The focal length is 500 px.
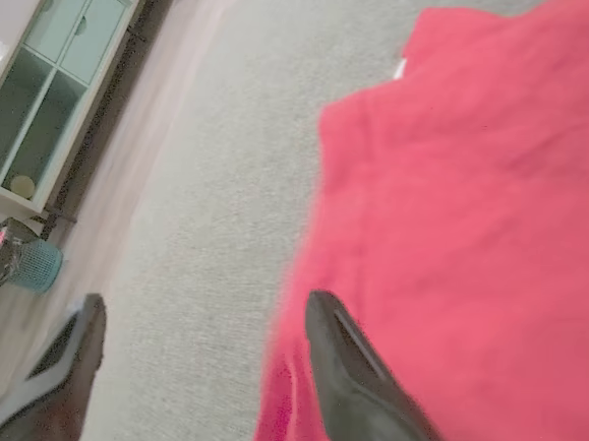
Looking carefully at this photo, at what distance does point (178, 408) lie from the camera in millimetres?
242

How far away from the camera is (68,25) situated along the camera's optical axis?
195.8cm

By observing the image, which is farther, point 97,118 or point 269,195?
point 97,118

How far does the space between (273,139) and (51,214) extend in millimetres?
2038

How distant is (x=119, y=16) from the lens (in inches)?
83.15

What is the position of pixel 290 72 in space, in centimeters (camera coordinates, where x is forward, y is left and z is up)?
(29.4, 0.3, 8.3)

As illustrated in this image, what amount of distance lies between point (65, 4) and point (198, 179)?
2025 millimetres

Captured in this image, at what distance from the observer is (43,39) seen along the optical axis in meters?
1.884

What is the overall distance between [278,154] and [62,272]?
69.50 inches

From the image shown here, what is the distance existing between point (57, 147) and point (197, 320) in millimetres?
1991

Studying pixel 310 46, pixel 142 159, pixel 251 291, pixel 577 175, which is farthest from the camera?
pixel 142 159

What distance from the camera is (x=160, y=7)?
8.120ft

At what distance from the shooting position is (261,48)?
1.153 ft

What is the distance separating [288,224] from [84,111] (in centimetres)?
199.0

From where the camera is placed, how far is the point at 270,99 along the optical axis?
0.300 m

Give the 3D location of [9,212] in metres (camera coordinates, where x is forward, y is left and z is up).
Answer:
(1.835, 1.122, 0.039)

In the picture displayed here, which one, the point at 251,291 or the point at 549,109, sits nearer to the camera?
the point at 549,109

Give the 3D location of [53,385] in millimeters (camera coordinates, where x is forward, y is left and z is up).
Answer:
(75, 39, -27)

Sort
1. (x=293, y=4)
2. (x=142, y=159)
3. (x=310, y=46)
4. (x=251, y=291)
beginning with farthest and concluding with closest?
(x=142, y=159)
(x=293, y=4)
(x=310, y=46)
(x=251, y=291)

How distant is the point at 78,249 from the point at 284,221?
172.6 centimetres

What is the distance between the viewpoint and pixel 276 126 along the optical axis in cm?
27.7

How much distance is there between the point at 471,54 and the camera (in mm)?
172

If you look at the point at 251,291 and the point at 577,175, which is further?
the point at 251,291
